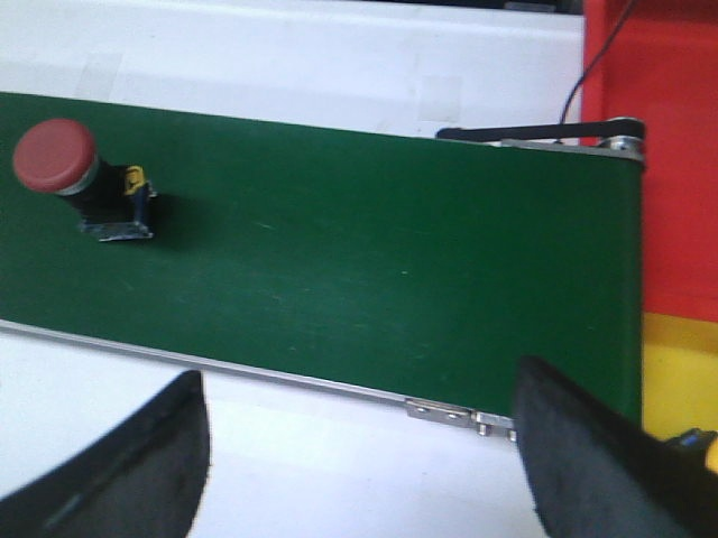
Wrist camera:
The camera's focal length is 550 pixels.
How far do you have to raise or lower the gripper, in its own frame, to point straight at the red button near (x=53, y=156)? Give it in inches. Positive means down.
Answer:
-1.0
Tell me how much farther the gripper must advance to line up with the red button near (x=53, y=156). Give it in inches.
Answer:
6.1
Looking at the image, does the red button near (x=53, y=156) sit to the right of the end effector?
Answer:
No
